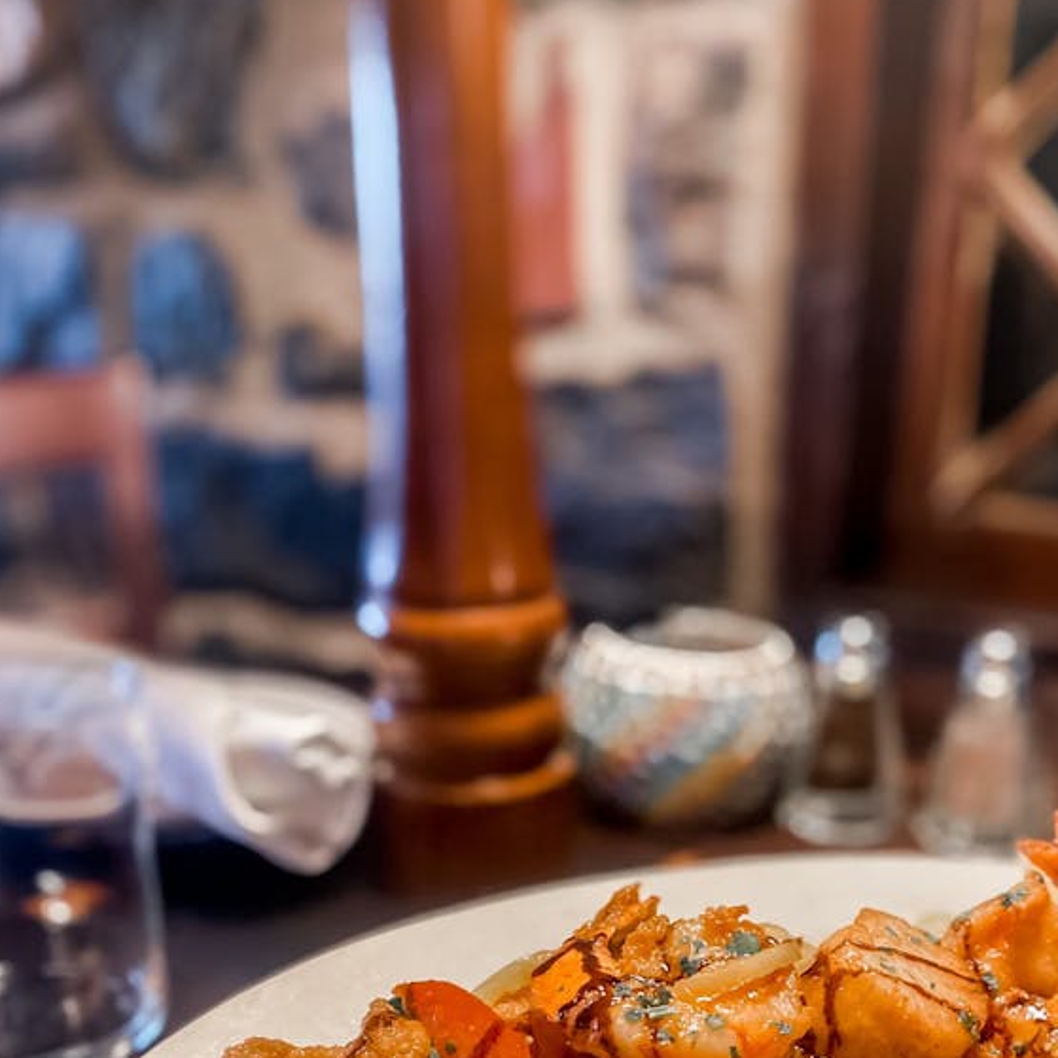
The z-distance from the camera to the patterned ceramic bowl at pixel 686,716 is 848 mm.
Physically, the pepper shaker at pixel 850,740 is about 84 mm in length.
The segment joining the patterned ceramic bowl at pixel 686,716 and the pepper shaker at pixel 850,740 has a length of 72 mm.
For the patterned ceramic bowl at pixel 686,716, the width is 84 mm.
